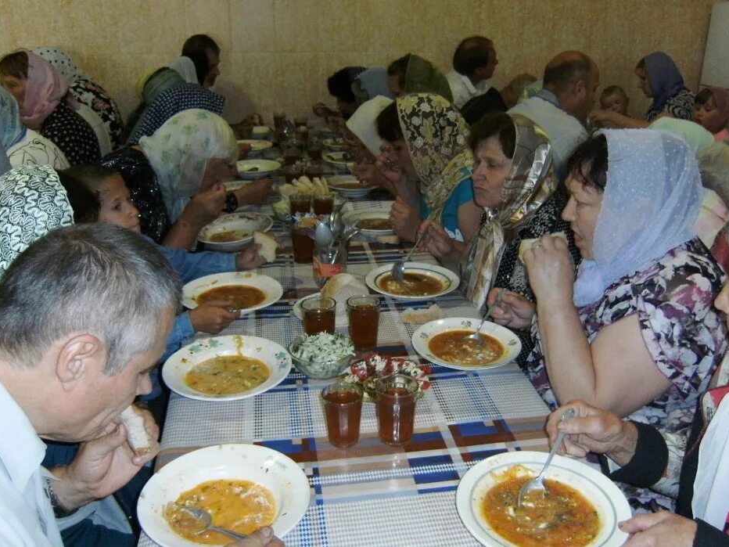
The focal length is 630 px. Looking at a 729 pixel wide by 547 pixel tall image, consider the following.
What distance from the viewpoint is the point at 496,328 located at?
207cm

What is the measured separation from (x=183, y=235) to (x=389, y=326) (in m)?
1.38

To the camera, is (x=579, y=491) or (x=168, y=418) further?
(x=168, y=418)

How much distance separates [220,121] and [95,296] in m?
2.76

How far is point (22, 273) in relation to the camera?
3.49 feet

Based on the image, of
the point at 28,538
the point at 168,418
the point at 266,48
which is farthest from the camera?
the point at 266,48

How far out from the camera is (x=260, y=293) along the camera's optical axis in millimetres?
2439

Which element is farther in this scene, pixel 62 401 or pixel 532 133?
pixel 532 133

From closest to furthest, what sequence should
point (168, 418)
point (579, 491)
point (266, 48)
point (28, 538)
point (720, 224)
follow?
point (28, 538) → point (579, 491) → point (168, 418) → point (720, 224) → point (266, 48)

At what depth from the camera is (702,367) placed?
5.75 feet

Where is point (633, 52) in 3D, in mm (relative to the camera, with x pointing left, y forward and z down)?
(-3049, 7092, -2505)

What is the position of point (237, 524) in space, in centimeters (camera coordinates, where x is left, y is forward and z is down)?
(26, 129, 51)

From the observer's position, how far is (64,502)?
5.17 feet

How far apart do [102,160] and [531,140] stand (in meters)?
2.06

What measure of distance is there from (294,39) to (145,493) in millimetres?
6068

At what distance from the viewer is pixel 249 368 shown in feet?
6.15

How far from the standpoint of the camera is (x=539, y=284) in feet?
6.28

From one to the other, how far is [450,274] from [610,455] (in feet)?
3.68

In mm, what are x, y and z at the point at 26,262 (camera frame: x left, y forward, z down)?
(575, 1081, -19)

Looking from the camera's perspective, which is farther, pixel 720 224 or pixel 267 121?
pixel 267 121

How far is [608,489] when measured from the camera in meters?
1.35

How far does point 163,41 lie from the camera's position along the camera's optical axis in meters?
6.46

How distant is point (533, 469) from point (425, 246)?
64.0 inches
